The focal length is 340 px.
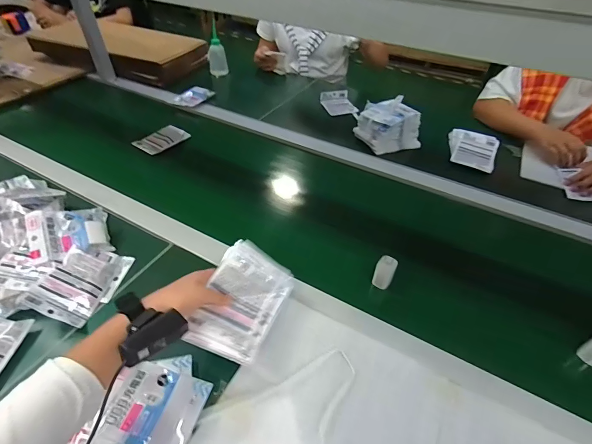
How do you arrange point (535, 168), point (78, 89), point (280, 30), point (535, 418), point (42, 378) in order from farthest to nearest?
point (280, 30) > point (78, 89) > point (535, 168) > point (535, 418) > point (42, 378)

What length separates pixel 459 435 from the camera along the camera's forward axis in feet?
1.419

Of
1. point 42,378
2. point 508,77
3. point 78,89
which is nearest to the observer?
point 42,378

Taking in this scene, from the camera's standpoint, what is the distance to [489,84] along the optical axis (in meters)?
1.045

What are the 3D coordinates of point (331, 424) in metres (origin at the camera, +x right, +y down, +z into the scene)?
(0.047, 0.265, 0.440)

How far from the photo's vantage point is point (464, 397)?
458 mm

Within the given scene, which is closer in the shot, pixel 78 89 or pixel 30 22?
pixel 78 89

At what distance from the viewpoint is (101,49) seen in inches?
44.97

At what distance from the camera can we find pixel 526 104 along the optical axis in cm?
101.7

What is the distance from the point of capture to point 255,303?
51.6 centimetres

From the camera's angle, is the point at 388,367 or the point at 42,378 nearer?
the point at 42,378

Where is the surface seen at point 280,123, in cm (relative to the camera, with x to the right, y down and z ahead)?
(-6.0, -38.4, 131.3)

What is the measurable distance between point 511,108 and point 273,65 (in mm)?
819

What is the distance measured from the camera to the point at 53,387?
12.68 inches

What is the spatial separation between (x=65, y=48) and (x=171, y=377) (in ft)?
4.858

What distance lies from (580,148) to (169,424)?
3.408 ft

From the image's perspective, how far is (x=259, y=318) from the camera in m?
0.495

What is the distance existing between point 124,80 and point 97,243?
85.6cm

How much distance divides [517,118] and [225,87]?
1.001 m

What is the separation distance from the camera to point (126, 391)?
17.60 inches

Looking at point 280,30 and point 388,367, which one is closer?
point 388,367

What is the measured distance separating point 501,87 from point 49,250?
4.033 ft

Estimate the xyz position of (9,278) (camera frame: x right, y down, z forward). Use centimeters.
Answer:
(-46.1, 9.0, 54.2)
